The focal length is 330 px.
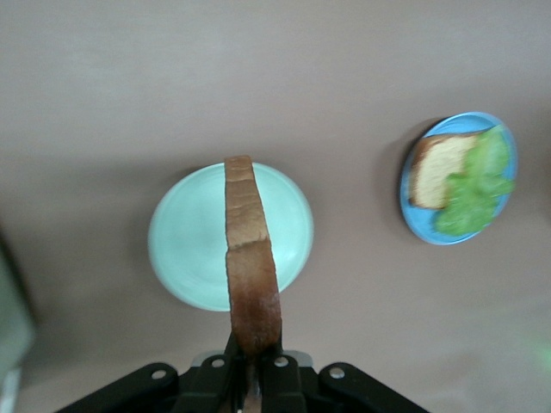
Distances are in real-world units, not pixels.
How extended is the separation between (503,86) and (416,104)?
0.15 metres

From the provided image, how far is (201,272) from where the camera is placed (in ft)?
1.44

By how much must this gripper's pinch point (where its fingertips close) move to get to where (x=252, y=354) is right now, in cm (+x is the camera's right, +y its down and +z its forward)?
(0.1, -0.8, -3.9)

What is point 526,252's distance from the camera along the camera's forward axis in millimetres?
607

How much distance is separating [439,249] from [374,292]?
0.13m

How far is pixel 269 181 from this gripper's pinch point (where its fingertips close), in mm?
276

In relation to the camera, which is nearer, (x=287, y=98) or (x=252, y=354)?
(x=252, y=354)

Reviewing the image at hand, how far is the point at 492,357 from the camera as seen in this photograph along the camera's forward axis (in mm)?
671

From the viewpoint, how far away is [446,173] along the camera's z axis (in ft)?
1.51

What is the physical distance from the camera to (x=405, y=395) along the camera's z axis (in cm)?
63.3

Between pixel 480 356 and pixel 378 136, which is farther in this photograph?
pixel 480 356

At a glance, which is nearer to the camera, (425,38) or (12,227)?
(12,227)

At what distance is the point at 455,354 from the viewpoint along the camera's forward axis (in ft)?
2.09

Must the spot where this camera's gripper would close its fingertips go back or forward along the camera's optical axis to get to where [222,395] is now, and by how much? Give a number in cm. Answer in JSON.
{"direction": "back", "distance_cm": 6.9}

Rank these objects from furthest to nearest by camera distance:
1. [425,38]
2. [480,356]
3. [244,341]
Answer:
[480,356] → [425,38] → [244,341]

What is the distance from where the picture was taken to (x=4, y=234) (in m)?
0.37

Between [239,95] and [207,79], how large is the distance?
0.04 meters

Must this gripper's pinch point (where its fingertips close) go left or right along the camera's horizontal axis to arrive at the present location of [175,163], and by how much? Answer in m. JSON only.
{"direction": "left", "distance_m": 0.112}

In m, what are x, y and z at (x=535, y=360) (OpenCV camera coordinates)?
(0.552, 0.322, 0.712)

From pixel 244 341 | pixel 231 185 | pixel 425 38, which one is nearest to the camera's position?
pixel 244 341

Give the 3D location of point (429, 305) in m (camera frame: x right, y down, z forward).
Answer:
(0.263, 0.165, 0.579)

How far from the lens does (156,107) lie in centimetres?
37.2

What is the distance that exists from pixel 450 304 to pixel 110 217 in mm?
568

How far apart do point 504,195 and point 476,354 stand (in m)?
0.34

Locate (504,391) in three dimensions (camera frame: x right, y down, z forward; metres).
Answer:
(0.489, 0.394, 0.717)

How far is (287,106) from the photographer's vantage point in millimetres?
411

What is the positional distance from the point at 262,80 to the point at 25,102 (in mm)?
249
